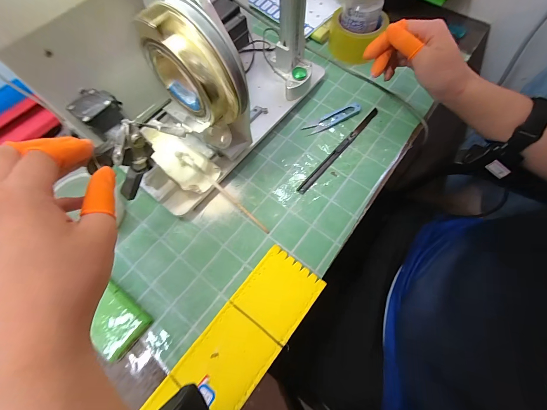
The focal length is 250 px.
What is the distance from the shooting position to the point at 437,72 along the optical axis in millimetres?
325

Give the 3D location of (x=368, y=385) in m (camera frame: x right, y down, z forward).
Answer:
(0.131, 0.250, 0.344)

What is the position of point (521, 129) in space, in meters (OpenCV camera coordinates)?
(0.329, -0.100, 0.330)

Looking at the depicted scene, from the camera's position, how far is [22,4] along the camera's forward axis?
20.9 cm

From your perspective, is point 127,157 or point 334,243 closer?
point 127,157

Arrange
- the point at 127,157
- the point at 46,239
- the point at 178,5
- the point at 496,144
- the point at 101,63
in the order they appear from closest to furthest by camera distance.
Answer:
the point at 46,239 → the point at 178,5 → the point at 127,157 → the point at 101,63 → the point at 496,144

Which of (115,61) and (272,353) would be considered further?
(115,61)

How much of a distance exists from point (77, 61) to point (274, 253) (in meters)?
0.344

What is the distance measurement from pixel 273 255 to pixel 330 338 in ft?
0.596

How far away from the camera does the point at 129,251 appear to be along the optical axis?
33.5 cm

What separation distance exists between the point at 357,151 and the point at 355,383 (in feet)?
1.098

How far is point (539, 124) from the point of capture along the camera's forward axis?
32.2 cm

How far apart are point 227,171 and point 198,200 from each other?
57mm

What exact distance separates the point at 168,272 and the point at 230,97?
0.229 m

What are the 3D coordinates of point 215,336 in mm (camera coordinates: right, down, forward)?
(-65, 150, 283)

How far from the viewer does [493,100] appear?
332 mm

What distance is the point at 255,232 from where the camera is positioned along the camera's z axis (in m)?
0.343

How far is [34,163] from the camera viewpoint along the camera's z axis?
16.5cm

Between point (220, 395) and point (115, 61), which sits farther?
point (115, 61)

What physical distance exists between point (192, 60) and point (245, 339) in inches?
11.30

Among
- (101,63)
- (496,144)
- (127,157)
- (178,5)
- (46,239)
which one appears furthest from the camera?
(496,144)

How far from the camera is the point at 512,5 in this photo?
0.458 meters

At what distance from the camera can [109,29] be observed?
11.55 inches
